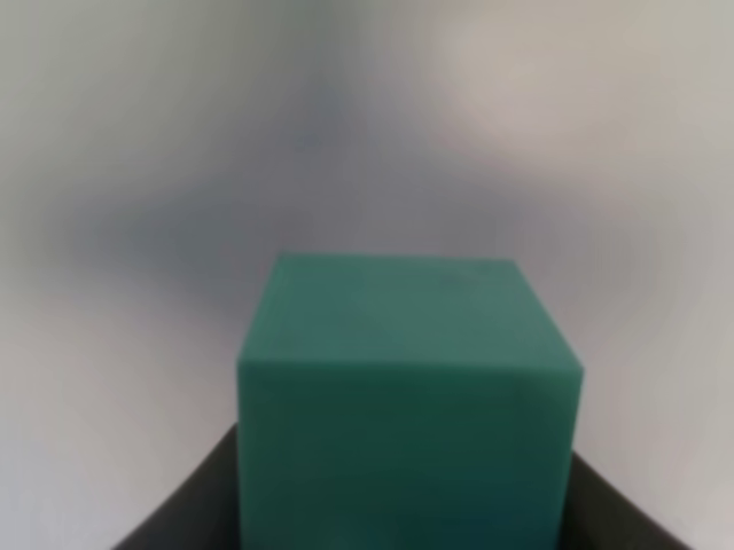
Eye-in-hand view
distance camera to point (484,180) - 13.9 cm.
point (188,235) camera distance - 14.9 cm.
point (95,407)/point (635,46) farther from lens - Point (95,407).
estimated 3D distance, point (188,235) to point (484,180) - 6.3 cm.
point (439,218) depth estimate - 14.3 cm.
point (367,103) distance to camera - 13.5 cm.
